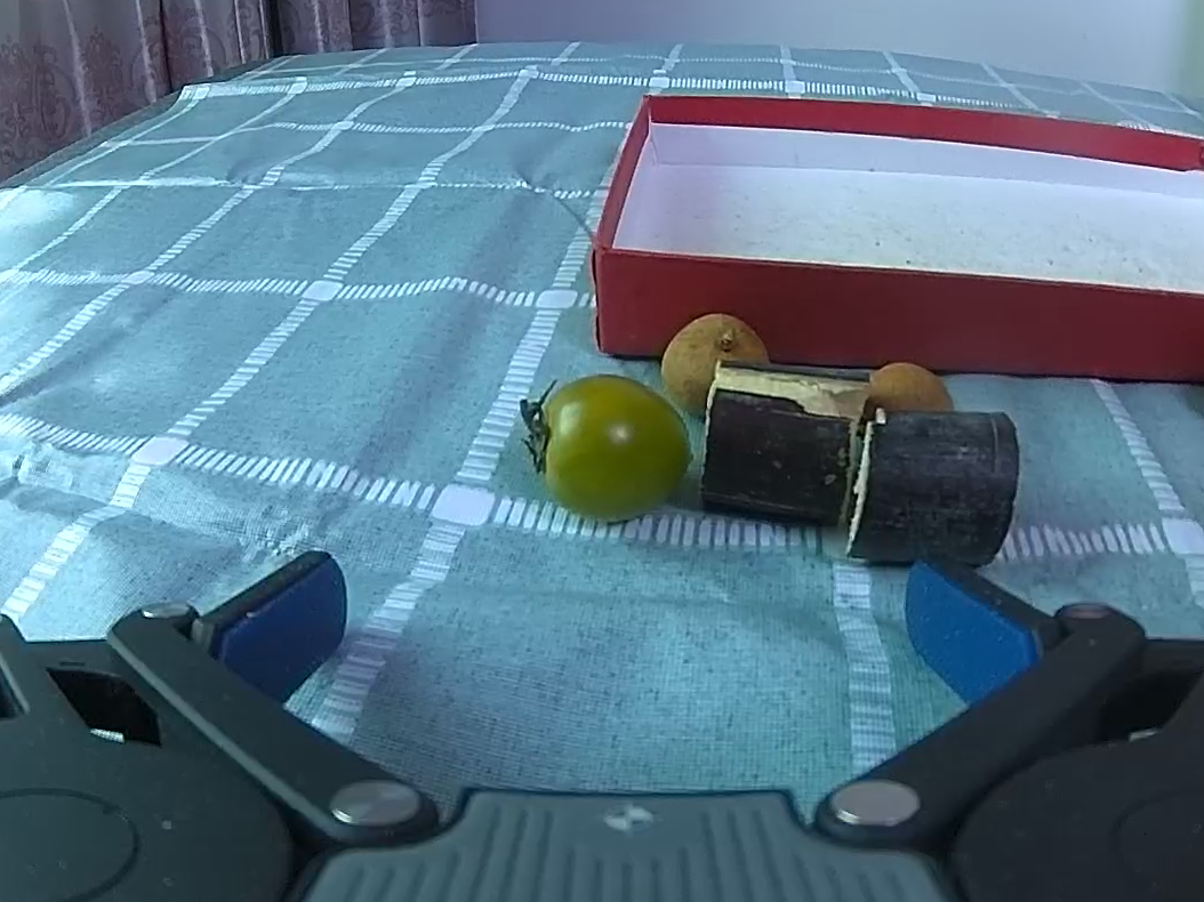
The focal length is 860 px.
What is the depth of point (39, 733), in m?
0.059
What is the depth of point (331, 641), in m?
0.132
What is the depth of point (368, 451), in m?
0.211
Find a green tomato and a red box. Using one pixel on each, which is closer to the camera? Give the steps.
Green tomato: at (609, 447), depth ~ 18.0 cm
Red box: at (952, 240), depth ~ 32.3 cm
Compare the depths: 18.0 < 32.3
Closer: green tomato
